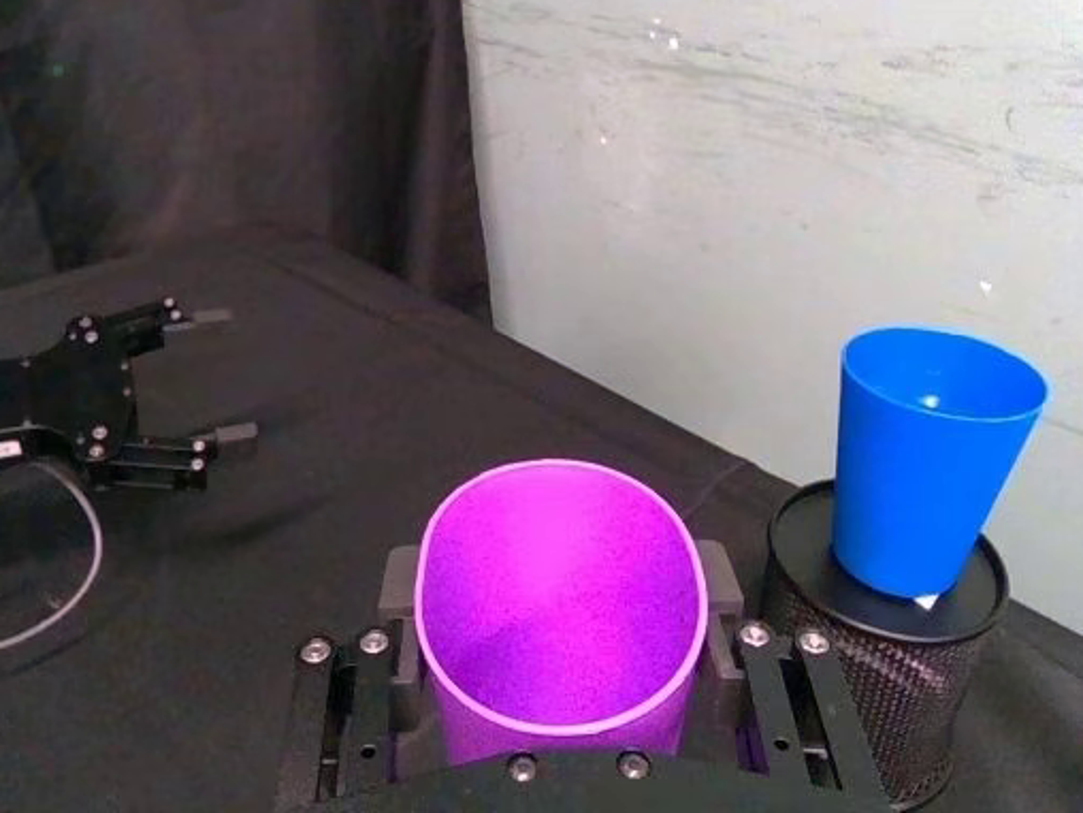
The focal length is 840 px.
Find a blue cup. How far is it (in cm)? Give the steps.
Pixel: (907, 374)
Opposite edges: (851, 572), (963, 335)
Size in the image = √((963 − 851)² + (572 − 335)²) = 262 px
Real size ≈ 9.5 cm
Distance from the camera = focal length × real size / size in the image = 840 × 9.5 / 262 = 30.5 cm
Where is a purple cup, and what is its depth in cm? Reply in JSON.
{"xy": [561, 579], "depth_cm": 16.9}
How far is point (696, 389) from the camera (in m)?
0.910
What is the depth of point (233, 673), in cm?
38.5
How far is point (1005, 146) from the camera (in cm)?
59.8
